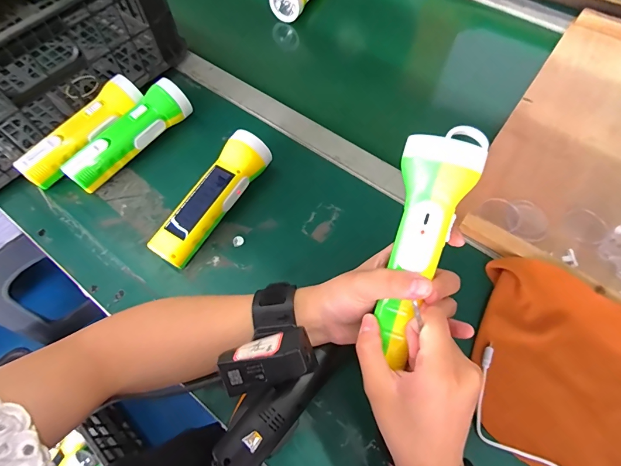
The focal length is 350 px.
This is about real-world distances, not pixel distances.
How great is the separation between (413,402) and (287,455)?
153mm

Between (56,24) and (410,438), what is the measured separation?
0.517 meters

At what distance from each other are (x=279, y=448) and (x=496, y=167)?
397 millimetres

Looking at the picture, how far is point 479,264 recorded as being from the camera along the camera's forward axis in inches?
14.98

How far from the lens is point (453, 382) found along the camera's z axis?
0.204 meters

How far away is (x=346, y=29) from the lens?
38.07 inches

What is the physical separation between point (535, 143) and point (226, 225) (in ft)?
1.345

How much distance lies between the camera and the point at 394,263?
243 mm

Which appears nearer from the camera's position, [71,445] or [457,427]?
[457,427]

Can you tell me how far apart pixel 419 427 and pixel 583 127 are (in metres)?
0.478

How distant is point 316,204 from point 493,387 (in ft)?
0.848

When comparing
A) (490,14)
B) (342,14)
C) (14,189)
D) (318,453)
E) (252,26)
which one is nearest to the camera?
(318,453)

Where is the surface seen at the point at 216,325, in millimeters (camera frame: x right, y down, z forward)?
(-79, 78, 294)

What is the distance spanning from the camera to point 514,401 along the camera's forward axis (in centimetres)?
32.4

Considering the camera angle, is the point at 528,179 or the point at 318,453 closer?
the point at 318,453

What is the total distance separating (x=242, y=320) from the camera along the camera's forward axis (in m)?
0.296

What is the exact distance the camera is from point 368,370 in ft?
0.774

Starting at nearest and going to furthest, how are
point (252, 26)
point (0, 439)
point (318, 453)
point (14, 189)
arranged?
point (0, 439), point (318, 453), point (14, 189), point (252, 26)

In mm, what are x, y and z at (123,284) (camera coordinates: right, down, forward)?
(-201, 55, 377)

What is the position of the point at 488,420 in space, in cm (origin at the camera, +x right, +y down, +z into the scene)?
(15.9, 16.7, 31.2)

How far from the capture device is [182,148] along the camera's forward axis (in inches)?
18.20

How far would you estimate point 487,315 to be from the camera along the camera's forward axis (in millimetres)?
351

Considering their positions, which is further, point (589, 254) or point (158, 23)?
point (158, 23)
